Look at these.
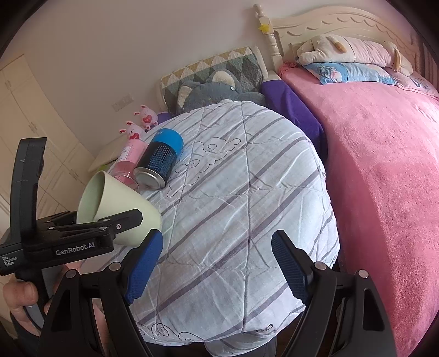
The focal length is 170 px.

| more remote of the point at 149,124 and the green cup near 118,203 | The point at 149,124 |
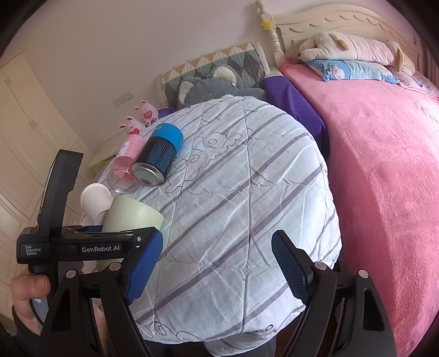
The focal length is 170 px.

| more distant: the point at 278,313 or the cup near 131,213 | The cup near 131,213 |
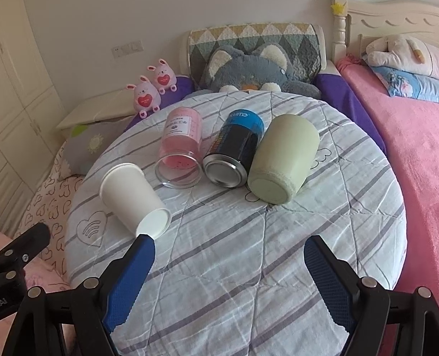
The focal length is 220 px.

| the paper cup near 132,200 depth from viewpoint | 24.8 centimetres |
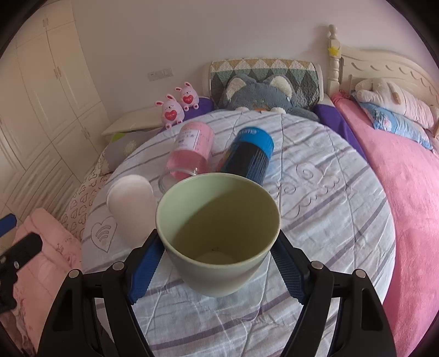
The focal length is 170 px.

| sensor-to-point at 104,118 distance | 156.7 centimetres |
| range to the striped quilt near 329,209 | 18.9 centimetres |
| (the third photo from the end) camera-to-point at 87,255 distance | 9.9 centimetres |
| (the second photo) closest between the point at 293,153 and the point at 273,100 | The point at 293,153 |
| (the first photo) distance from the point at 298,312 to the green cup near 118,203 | 23.4 centimetres |
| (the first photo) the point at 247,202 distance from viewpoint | 20.7 centimetres |
